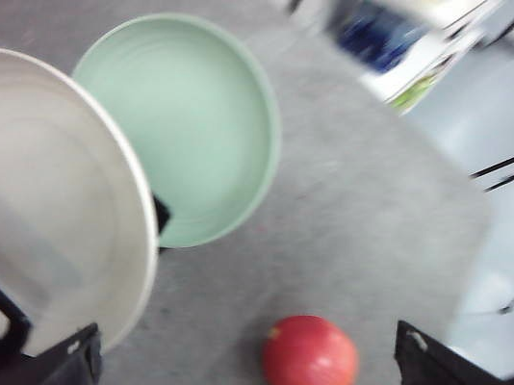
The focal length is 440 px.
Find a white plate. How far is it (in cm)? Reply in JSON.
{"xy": [40, 194], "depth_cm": 30.9}
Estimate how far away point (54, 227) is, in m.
0.31
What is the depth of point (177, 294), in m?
0.42
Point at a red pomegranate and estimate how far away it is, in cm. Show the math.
Position in the image: (310, 360)
Endpoints: (263, 362), (357, 362)
Apparent size = 357 − 263 = 94 px
Actual size ≈ 8.4 cm
Depth = focal length × actual size / apparent size = 440 × 8.4 / 94 = 39.3 cm
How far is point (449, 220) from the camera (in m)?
0.70
